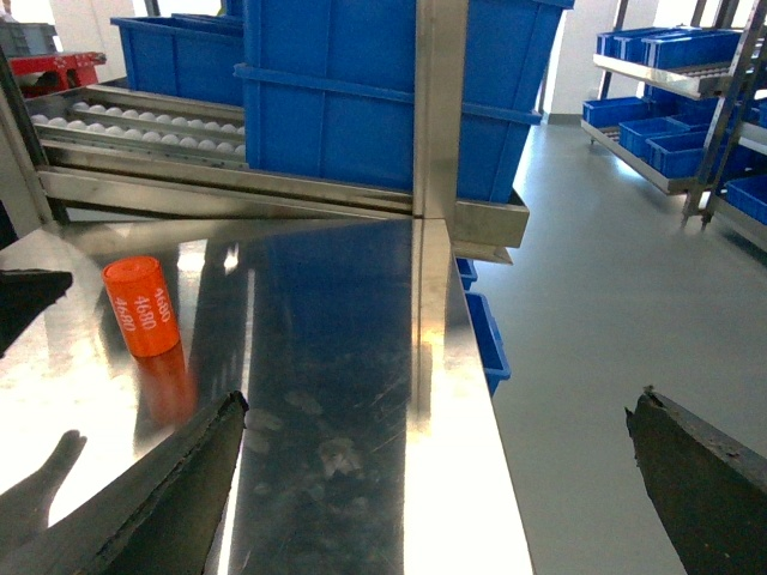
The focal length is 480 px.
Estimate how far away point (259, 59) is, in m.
0.726
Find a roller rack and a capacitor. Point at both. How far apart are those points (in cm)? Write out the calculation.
Roller rack: pixel (145, 125), depth ≈ 102.9 cm
Capacitor: pixel (143, 306), depth ≈ 42.1 cm
Gap in the image plane ≈ 49.1 cm
Depth gap = 102.9 - 42.1 = 60.8 cm
Distance = √(gap in the image plane² + depth gap²) = √(49.1² + 60.8²) = 78.2 cm
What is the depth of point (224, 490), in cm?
9.4
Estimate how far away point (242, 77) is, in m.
0.725
